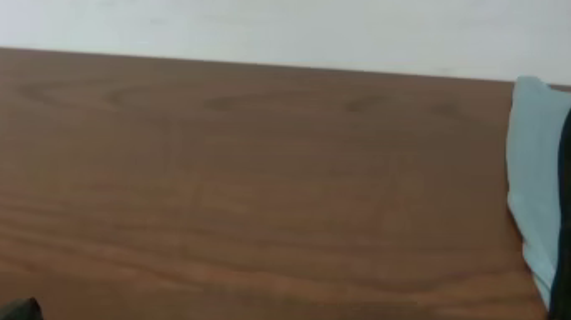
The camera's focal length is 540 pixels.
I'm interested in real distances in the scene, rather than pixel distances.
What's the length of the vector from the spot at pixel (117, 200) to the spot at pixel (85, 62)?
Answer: 27.5 cm
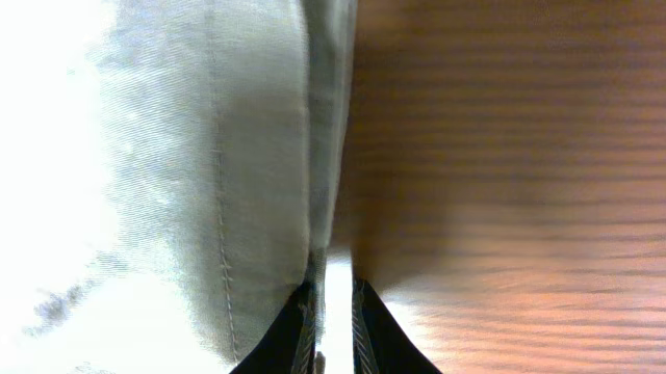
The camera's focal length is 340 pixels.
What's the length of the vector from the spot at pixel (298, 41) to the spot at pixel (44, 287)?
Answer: 10.0 cm
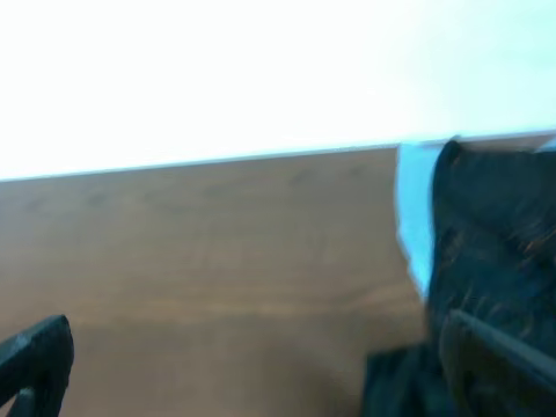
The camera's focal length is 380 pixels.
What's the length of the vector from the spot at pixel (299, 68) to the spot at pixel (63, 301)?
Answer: 45.5 cm
